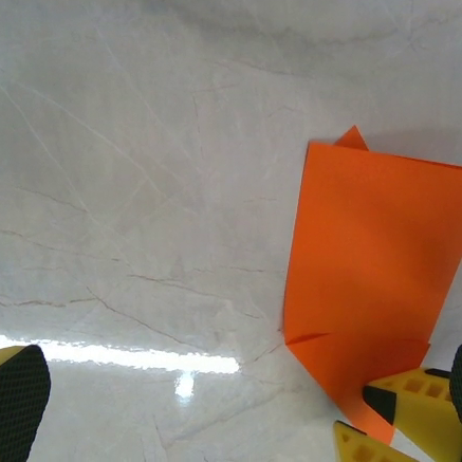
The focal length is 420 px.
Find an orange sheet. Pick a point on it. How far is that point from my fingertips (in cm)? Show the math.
Where the fingertips would meet: at (248, 366), depth: about 9.3 cm
Orange sheet: at (385, 221), depth: about 22.1 cm
Ahead = object depth - fingertip depth = 22.1 - 9.3 = 12.8 cm
Right of the fingertips: about 7.4 cm
Down from the fingertips: about -2.9 cm
Straight-line distance = sqrt(ahead^2 + right^2 + down^2) = sqrt(12.8^2 + 7.4^2 + (-2.9)^2) = 15.1 cm
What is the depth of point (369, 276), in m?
0.23
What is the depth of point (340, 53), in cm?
19.0
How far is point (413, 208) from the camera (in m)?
0.23
